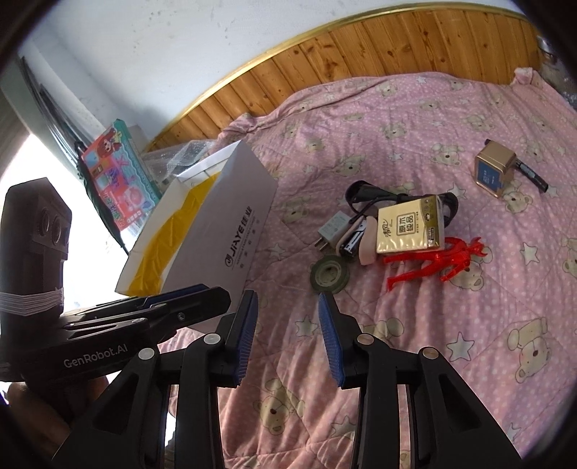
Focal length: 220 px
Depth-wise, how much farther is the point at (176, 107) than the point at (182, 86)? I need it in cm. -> 9.9 cm
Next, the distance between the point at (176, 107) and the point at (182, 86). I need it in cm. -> 12.3 cm
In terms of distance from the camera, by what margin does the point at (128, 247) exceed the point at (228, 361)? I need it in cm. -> 72.5 cm
